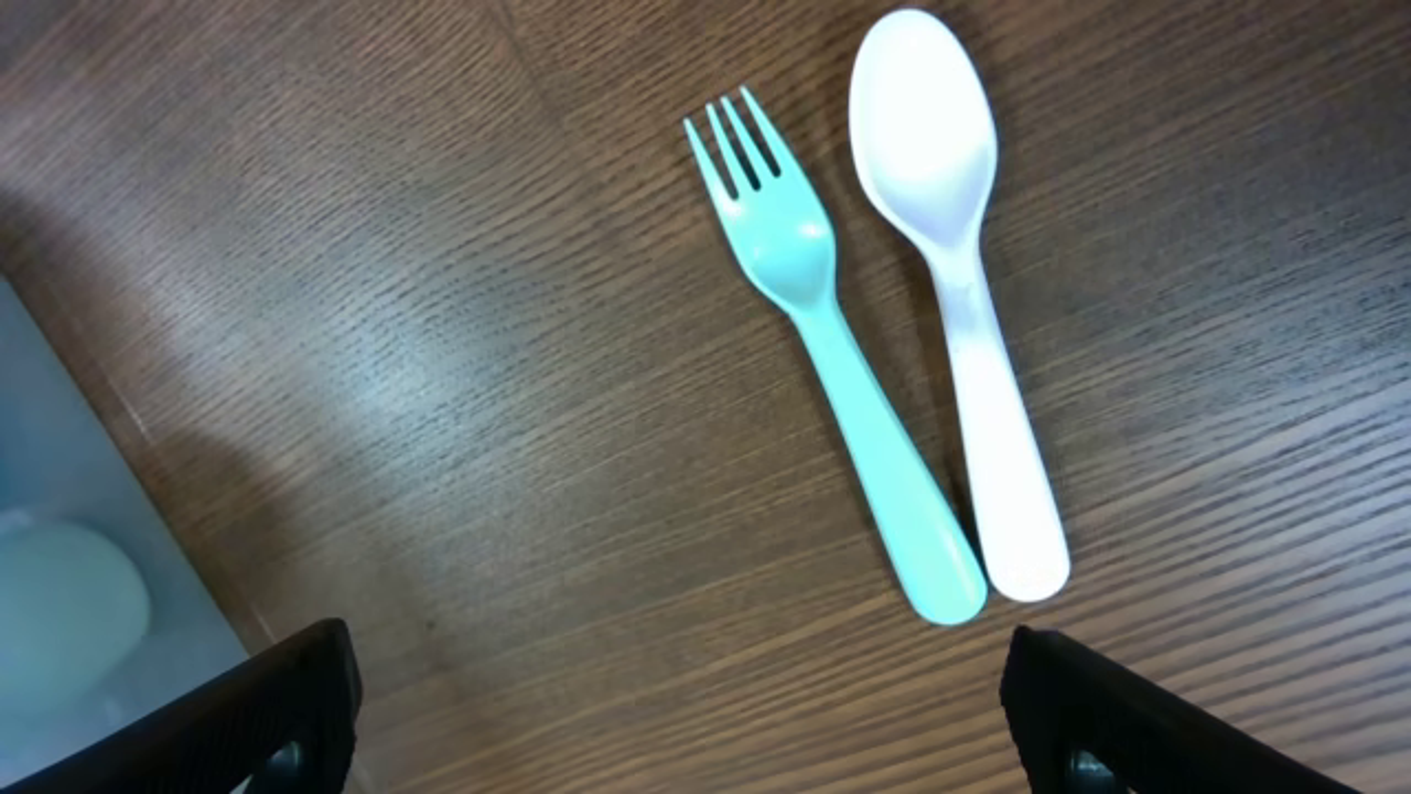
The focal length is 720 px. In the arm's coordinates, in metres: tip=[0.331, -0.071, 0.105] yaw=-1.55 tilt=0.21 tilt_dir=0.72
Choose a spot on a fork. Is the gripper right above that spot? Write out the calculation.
Fork: pixel (772, 217)
Spot straight below the gripper: (756, 407)
Gap right in the image ≈ 0.003 m
Gap up in the image ≈ 0.054 m
Image right, in the arm's axes = (cos(yaw), sin(yaw)) = (cos(-1.55), sin(-1.55)) = (0.021, -1.000)
Image up, in the arm's axes = (-sin(yaw), cos(yaw)) = (1.000, 0.021)
Move = gap right × image right + gap up × image up = 0.003 × (0.021, -1.000) + 0.054 × (1.000, 0.021) = (0.054, -0.002) m
New position = tip + move = (0.331, -0.071) + (0.054, -0.002) = (0.385, -0.073) m
Length of the move = √(0.054² + (-0.002)²) = 0.054 m
Lined up (within 0.02 m)? 0.054 ≥ 0.02, so no
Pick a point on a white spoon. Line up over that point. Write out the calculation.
White spoon: pixel (918, 109)
Spot straight below the gripper: (756, 407)
Gap right in the image ≈ 0.038 m
Gap up in the image ≈ 0.079 m
Image right, in the arm's axes = (cos(yaw), sin(yaw)) = (cos(-1.55), sin(-1.55)) = (0.021, -1.000)
Image up, in the arm's axes = (-sin(yaw), cos(yaw)) = (1.000, 0.021)
Move = gap right × image right + gap up × image up = 0.038 × (0.021, -1.000) + 0.079 × (1.000, 0.021) = (0.080, -0.036) m
New position = tip + move = (0.331, -0.071) + (0.080, -0.036) = (0.411, -0.107) m
Length of the move = √(0.080² + (-0.036)²) = 0.088 m
Lined up before moving (within 0.02 m)? 0.088 ≥ 0.02, so no
